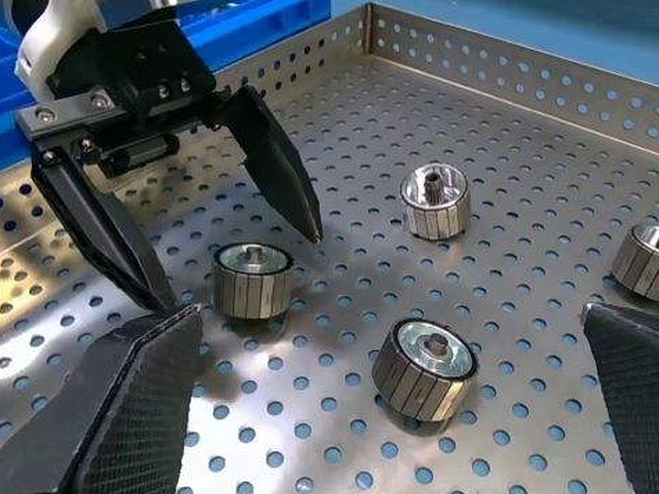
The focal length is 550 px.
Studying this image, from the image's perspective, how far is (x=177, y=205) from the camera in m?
0.303

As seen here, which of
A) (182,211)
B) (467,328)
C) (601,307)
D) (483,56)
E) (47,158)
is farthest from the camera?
(483,56)

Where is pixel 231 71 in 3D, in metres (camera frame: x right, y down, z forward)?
(-0.061, -0.110, 0.343)

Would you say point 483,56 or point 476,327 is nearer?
point 476,327

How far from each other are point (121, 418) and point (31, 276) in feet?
0.764

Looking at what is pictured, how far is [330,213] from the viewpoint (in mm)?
297

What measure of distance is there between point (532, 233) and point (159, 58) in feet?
0.639

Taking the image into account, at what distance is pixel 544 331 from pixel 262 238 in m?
0.143

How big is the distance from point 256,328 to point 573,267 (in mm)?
155

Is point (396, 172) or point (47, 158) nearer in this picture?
point (47, 158)

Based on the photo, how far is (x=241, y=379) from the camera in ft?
0.733

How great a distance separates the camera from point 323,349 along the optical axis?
23.3cm

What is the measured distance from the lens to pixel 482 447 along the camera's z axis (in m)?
0.200

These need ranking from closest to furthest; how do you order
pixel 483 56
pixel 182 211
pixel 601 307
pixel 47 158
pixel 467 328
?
pixel 601 307, pixel 47 158, pixel 467 328, pixel 182 211, pixel 483 56

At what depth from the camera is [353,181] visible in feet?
1.033

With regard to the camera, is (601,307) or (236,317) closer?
(601,307)

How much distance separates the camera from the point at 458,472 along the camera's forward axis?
193 millimetres

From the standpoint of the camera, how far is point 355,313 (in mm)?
248

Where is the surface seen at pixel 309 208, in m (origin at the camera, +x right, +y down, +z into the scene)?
(-0.009, -0.016, 0.232)

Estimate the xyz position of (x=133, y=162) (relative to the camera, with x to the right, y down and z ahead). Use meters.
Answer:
(-0.079, -0.034, 0.219)

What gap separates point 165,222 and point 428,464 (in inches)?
7.24

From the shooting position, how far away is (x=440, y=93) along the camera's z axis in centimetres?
38.5

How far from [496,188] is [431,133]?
6.3 cm
